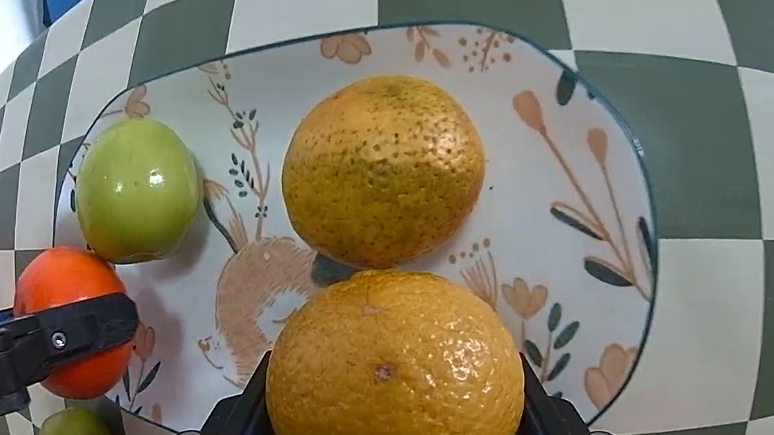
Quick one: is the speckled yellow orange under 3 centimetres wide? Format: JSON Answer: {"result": false}
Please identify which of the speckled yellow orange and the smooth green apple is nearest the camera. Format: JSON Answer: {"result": "speckled yellow orange"}
